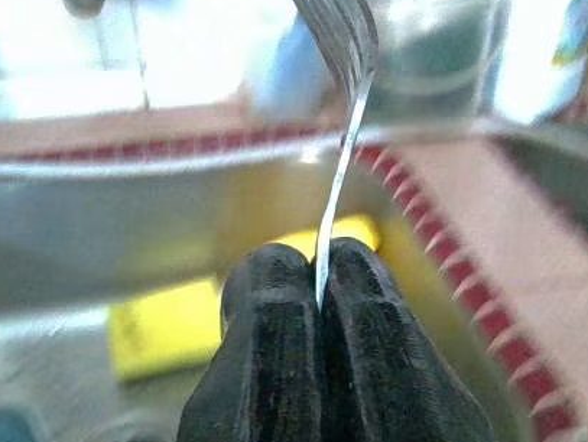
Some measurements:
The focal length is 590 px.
The camera's distance to point (x=296, y=272) comes out to 3.5 inches.
Point (x=403, y=155) sits 16.1 inches from the camera.
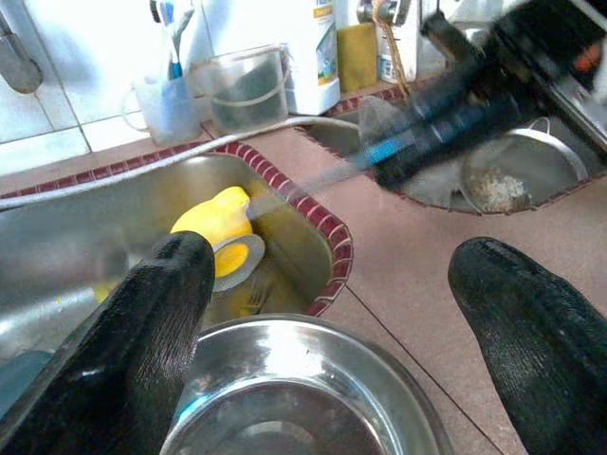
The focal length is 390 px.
The camera's distance to point (x=359, y=207) comes out to 12.8 inches.
Point (x=143, y=267) sits 3.1 inches from the camera.
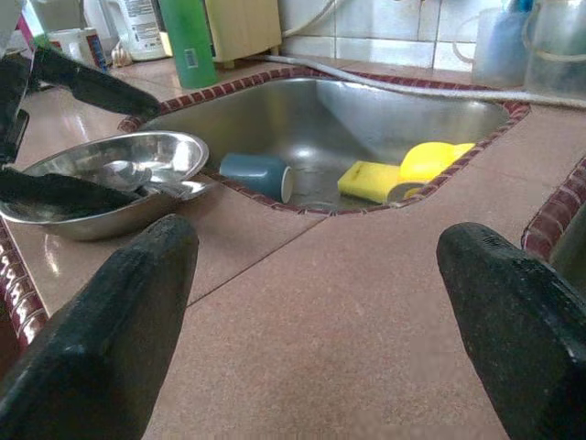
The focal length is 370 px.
The camera's distance to point (x=152, y=203) comes out to 9.2 inches.
Point (x=362, y=236) sits 8.6 inches from the camera.
